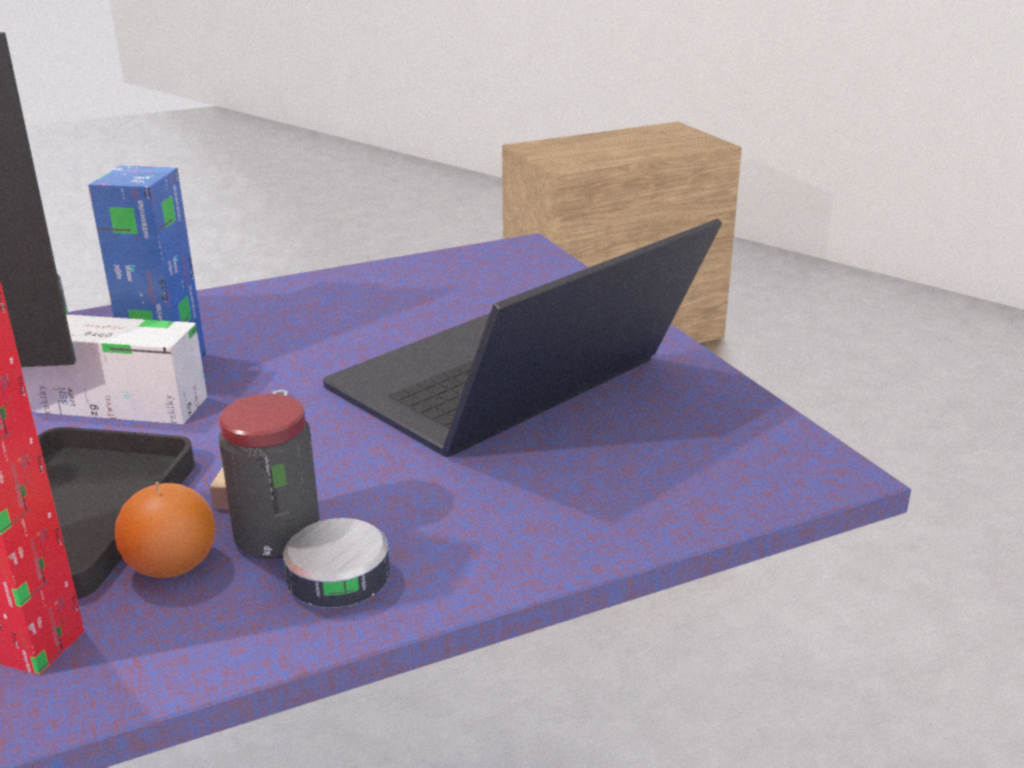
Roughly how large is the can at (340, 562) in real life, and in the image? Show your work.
Actual span ~ 8.2 cm
Endpoints: (285, 570), (388, 556)
Apparent span = sqrt((388 - 285)**2 + (570 - 556)**2) = 104 px
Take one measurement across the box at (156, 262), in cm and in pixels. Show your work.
Actual span ~ 9.2 cm
Endpoints: (105, 270), (190, 257)
Apparent span = sqrt((190 - 105)**2 + (270 - 257)**2) = 86 px
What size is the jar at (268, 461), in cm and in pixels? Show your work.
Actual span ~ 13.9 cm
Endpoints: (258, 395), (283, 556)
Apparent span = sqrt((283 - 258)**2 + (556 - 395)**2) = 163 px
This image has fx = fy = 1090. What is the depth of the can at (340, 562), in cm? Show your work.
Distance = focal length * actual span / apparent span = 1090 * 8.2 / 104 = 85.9 cm
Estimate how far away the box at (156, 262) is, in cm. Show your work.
Distance = focal length * actual span / apparent span = 1090 * 9.2 / 86 = 116.6 cm
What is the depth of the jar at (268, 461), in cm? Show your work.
Distance = focal length * actual span / apparent span = 1090 * 13.9 / 163 = 93.0 cm
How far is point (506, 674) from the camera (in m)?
1.765
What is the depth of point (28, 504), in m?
0.771
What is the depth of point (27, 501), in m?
0.769
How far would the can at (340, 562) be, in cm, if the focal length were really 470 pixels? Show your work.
Distance = focal length * actual span / apparent span = 470 * 8.2 / 104 = 37.1 cm
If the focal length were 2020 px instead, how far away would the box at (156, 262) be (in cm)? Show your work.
Distance = focal length * actual span / apparent span = 2020 * 9.2 / 86 = 216.1 cm
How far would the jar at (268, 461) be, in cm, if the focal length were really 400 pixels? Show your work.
Distance = focal length * actual span / apparent span = 400 * 13.9 / 163 = 34.1 cm
